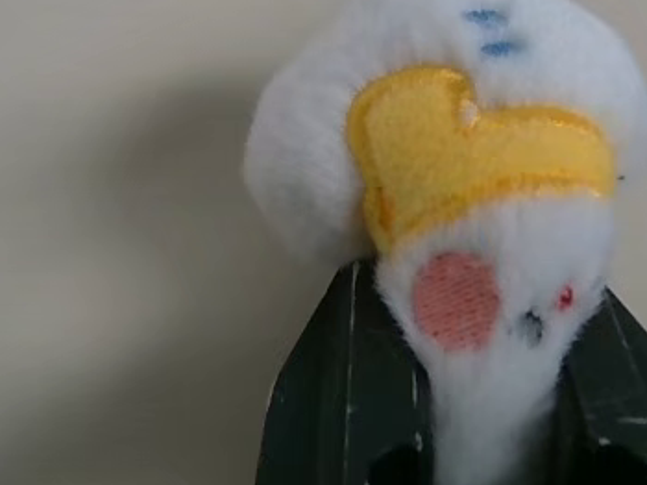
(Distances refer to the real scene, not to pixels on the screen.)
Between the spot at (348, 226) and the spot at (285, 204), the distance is 0.008 meters.
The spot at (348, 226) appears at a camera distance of 0.080 meters.
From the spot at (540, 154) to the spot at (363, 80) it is 0.022 meters.
